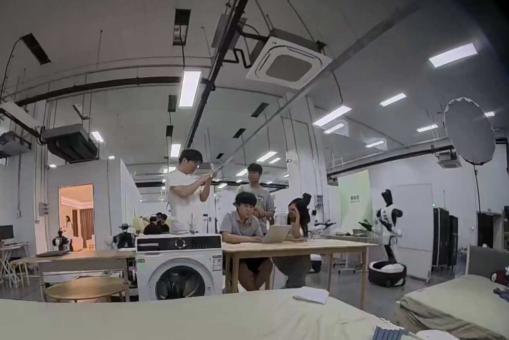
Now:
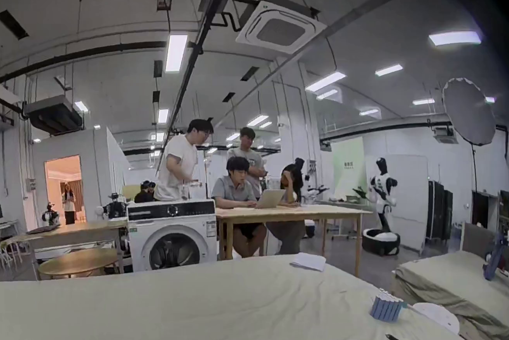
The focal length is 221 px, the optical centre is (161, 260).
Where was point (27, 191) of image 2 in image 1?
[39, 214]
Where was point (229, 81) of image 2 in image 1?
[240, 117]
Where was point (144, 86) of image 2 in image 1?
[158, 120]
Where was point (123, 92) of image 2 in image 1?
[138, 125]
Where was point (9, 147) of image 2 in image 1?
[25, 169]
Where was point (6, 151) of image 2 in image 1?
[21, 173]
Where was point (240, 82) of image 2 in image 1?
[250, 118]
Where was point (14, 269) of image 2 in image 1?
[21, 290]
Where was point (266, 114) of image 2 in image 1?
[275, 150]
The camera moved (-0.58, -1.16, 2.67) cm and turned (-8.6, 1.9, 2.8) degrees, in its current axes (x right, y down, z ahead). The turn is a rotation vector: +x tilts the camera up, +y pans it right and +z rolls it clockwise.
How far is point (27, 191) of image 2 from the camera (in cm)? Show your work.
Same point in image 1: (39, 214)
Lens distortion: too large to triangulate
Depth ~ 524.2 cm
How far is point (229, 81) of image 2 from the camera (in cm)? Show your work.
Same point in image 1: (240, 117)
Lens distortion: too large to triangulate
Depth ~ 612.6 cm
